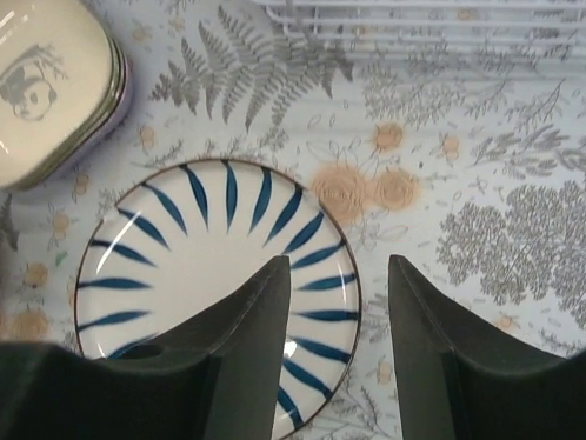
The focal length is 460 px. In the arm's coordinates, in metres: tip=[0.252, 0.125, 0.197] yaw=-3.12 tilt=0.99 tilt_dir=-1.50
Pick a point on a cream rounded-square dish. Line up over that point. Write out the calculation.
Cream rounded-square dish: pixel (38, 48)
Spot straight below the gripper: (364, 264)
Error right in the picture ≈ -0.240 m
Error up in the picture ≈ 0.160 m
Picture right, in the arm's axes = (cos(yaw), sin(yaw)) = (cos(-3.12), sin(-3.12)) = (-1.000, -0.022)
Picture up, in the arm's axes = (-sin(yaw), cos(yaw)) = (0.022, -1.000)
Move = error right × picture right + error up × picture up = -0.240 × (-1.000, -0.022) + 0.160 × (0.022, -1.000) = (0.244, -0.155) m
New position = tip + move = (0.252, 0.125) + (0.244, -0.155) = (0.496, -0.030) m
Length of the move = √(0.244² + (-0.155)²) = 0.289 m
Lined up before moving (within 0.02 m)? 0.289 ≥ 0.02, so no
